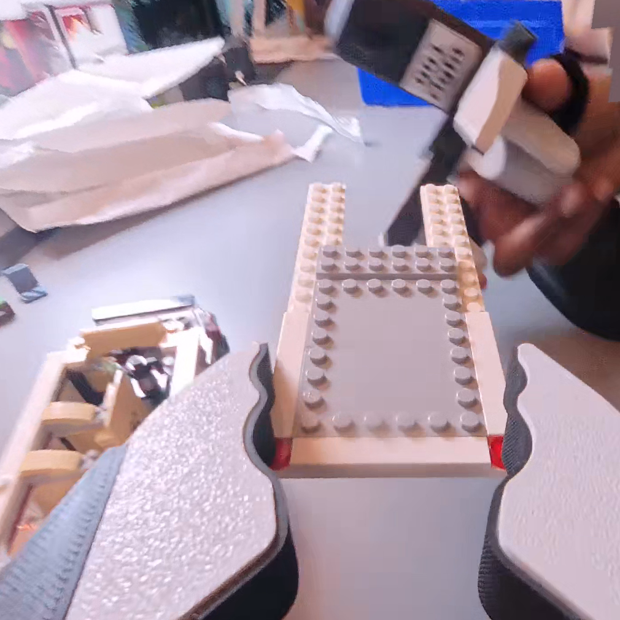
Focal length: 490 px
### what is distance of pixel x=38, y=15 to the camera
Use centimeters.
61

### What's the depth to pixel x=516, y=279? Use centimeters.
34

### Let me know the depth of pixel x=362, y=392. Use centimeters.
13

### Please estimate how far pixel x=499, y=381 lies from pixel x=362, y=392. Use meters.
0.04

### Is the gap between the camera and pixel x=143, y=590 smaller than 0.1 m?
yes

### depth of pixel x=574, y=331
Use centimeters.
29

